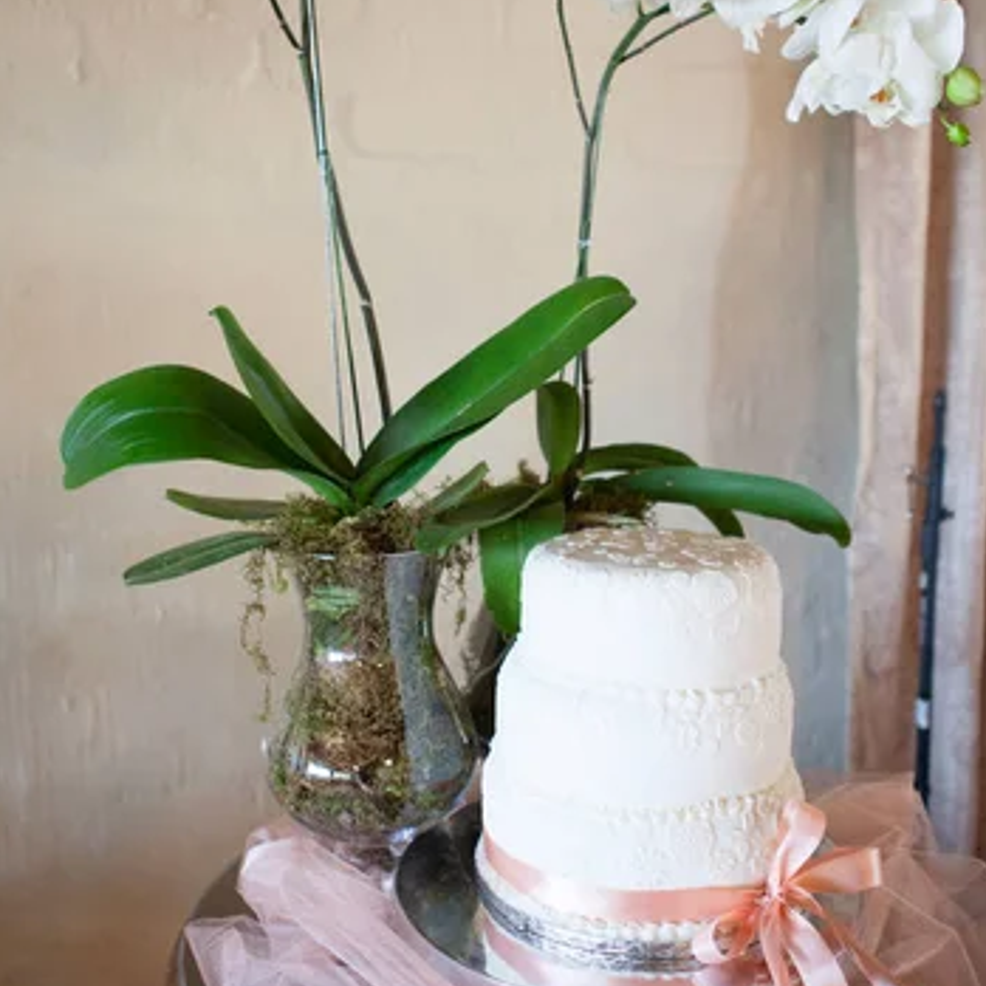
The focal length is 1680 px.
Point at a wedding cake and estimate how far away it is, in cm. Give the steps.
Position in the image: (637, 735)
Endpoints: (591, 939), (682, 532)
Size in pixels = √((682 - 591)² + (939 - 532)²) = 417 px
True size ≈ 26.9 cm
Distance from the camera = focal length · true size / size in pixels = 1680 · 26.9 / 417 = 108.4 cm
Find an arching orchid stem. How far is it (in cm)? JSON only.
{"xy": [331, 182], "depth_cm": 129.6}
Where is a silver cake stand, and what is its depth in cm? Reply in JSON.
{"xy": [563, 981], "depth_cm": 109.1}
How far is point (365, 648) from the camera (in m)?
1.25
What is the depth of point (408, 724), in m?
1.26
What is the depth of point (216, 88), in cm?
173.0
